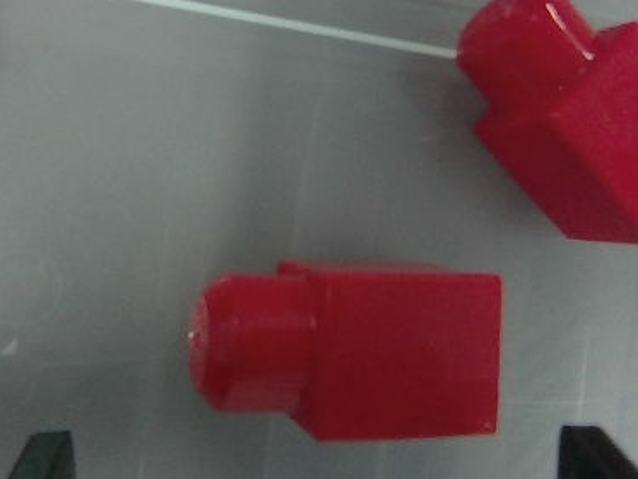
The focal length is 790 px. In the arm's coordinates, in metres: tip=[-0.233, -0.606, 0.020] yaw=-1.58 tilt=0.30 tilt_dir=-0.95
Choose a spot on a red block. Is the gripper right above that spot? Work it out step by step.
Red block: at (356, 349)
Going straight down, the gripper lands at: (284, 422)
Gap right in the image ≈ 0.004 m
Gap up in the image ≈ 0.022 m
Image right, in the arm's axes = (cos(yaw), sin(yaw)) = (cos(-1.58), sin(-1.58)) = (-0.009, -1.000)
Image up, in the arm's axes = (-sin(yaw), cos(yaw)) = (1.000, -0.009)
Move = gap right * image right + gap up * image up = 0.004 * (-0.009, -1.000) + 0.022 * (1.000, -0.009) = (0.022, -0.004) m
Goal = tip + move = (-0.233, -0.606) + (0.022, -0.004) = (-0.211, -0.610) m
Distance to move = sqrt(0.022^2 + (-0.004)^2) = 0.022 m
Lined up (within 0.02 m)? 0.022 >= 0.02, so no
